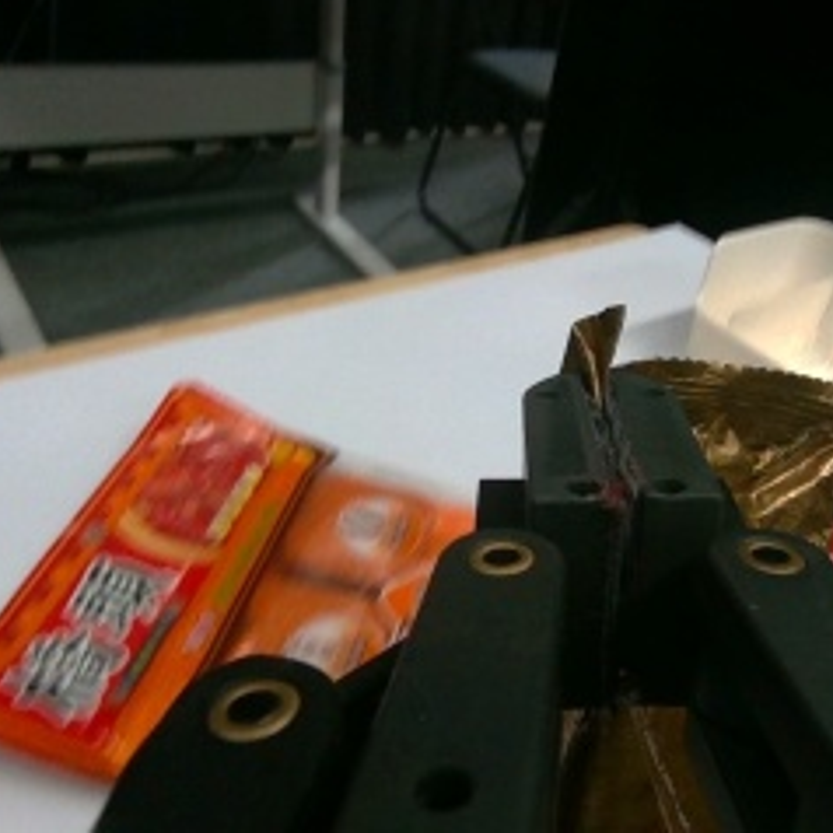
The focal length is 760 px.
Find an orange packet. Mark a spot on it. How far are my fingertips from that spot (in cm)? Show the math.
Where the fingertips would meet: at (586, 464), depth ≈ 11.4 cm
Orange packet: at (64, 680), depth ≈ 27.2 cm
Forward = object depth − fingertip depth = 27.2 − 11.4 = 15.8 cm
Right of the fingertips ≈ -17.5 cm
Down from the fingertips ≈ 8.9 cm
Straight-line distance = √(forward² + right² + down²) = √(15.8² + (-17.5)² + 8.9²) = 25.2 cm
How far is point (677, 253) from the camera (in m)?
0.695
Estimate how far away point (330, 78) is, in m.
1.715
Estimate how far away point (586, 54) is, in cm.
147.9
